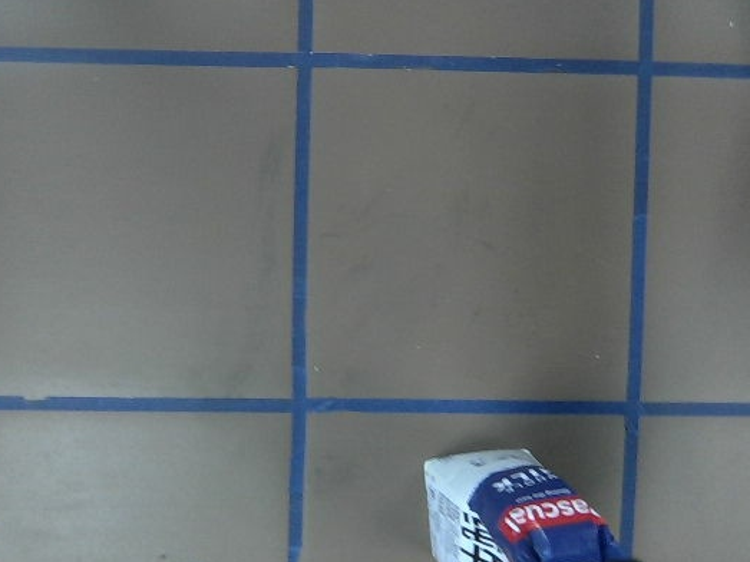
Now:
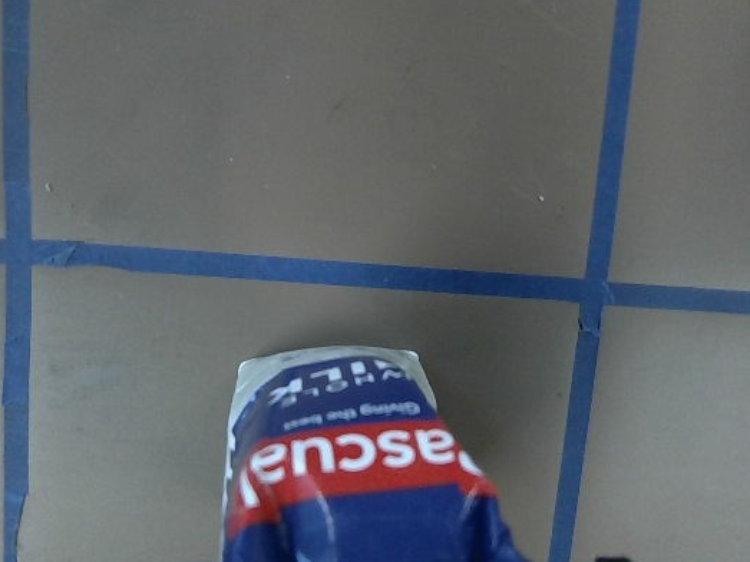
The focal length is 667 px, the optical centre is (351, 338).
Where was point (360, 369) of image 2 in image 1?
[535, 473]
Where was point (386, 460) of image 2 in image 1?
[563, 512]
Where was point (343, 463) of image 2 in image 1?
[547, 514]
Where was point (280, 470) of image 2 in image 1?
[523, 518]
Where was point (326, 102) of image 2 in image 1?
[469, 311]
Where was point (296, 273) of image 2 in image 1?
[456, 408]
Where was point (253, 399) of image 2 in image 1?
[477, 487]
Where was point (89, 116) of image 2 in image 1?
[338, 328]
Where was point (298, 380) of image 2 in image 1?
[506, 479]
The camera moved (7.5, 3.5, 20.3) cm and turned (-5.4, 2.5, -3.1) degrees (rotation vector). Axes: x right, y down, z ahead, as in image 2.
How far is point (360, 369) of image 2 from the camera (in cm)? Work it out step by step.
Same point in image 1: (535, 473)
Lens distortion: small
With the camera's turn undone = (535, 473) rotated by (5.4, -2.5, 3.1) degrees = (496, 416)
Shift in x = 496 − 360 = 136 px
Pixels from centre = 496 − 351 = 145 px
Depth = (focal length × move right − pixels from centre × move ahead) ÷ shift = (667 × 7.5 − 145 × 20.3) ÷ 136 = (5002.5 − 2943.5) ÷ 136 = 2059 ÷ 136 = 15.1 cm
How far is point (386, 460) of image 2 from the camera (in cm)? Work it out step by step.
Same point in image 1: (563, 512)
Lens distortion: small
With the camera's turn undone = (563, 512) rotated by (5.4, -2.5, 3.1) degrees = (520, 455)
Shift in x = 520 − 386 = 134 px
Pixels from centre = 520 − 351 = 169 px
Depth = (focal length × move right − pixels from centre × move ahead) ÷ shift = (667 × 7.5 − 169 × 20.3) ÷ 134 = (5002.5 − 3430.7) ÷ 134 = 1571.8 ÷ 134 = 11.7 cm
